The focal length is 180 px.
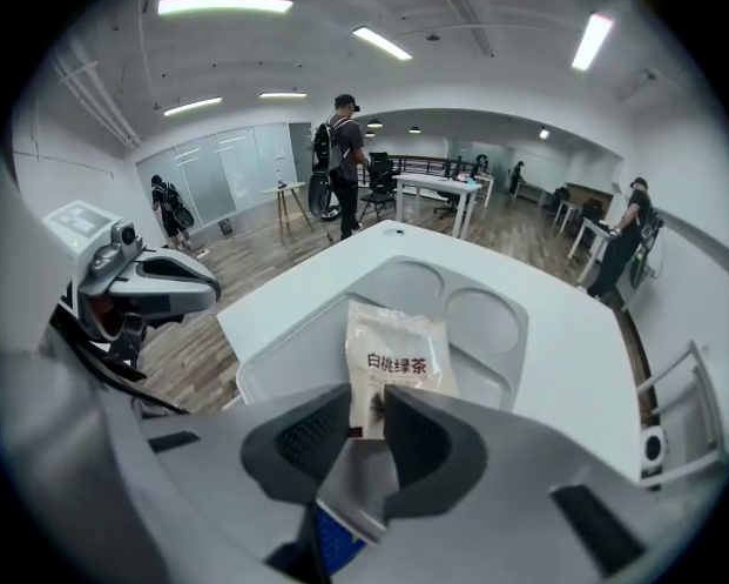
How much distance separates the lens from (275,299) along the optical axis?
0.325 m

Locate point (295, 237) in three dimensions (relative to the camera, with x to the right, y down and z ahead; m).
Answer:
(-0.986, -0.771, 2.388)

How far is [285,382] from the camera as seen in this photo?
0.127 metres

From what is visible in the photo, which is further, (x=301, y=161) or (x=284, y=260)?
(x=301, y=161)

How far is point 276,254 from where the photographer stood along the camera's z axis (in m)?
2.063

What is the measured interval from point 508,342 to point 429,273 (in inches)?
4.93

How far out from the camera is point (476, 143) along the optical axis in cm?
332.4

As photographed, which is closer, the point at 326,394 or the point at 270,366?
the point at 326,394

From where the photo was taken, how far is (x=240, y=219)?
3.515 meters

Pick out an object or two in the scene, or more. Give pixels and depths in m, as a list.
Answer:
- packet (395, 357): 0.125 m

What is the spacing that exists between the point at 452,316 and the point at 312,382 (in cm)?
14.4

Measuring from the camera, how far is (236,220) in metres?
3.492

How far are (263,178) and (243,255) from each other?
11.120ft

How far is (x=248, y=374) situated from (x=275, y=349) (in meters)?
0.033

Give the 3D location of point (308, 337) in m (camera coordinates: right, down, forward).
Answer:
(-0.053, 0.043, 0.161)

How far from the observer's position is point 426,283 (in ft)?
0.685

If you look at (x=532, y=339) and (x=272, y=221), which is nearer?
(x=532, y=339)

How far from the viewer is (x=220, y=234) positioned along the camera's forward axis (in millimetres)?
2911
